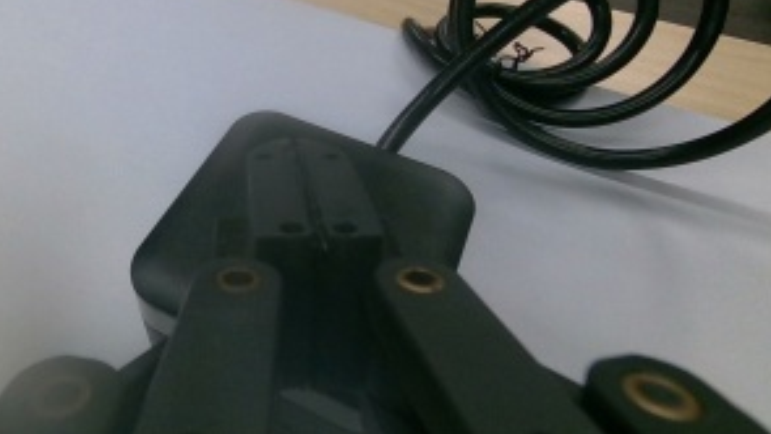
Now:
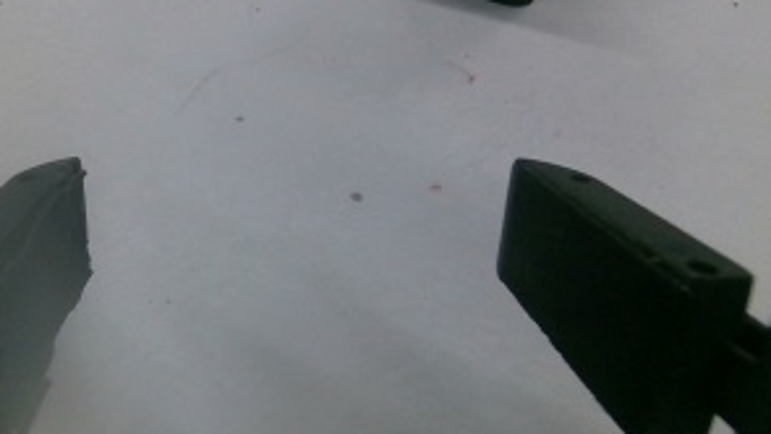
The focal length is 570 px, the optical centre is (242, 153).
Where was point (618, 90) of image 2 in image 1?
out of view
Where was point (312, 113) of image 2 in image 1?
out of view
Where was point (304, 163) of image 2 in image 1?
out of view
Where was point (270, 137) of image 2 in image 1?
out of view
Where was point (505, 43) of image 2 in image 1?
out of view
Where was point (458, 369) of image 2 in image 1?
out of view
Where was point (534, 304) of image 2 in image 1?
on the gripper
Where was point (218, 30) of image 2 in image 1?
out of view
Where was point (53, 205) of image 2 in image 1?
on the gripper
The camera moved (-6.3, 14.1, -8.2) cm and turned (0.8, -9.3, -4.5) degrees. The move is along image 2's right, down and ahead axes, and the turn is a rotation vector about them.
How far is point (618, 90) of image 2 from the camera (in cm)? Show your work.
Match in image 1: out of view, so can't triangulate
Depth ≈ 17.5 cm
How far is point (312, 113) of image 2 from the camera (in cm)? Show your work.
Match in image 1: out of view, so can't triangulate
Depth ≈ 17.8 cm
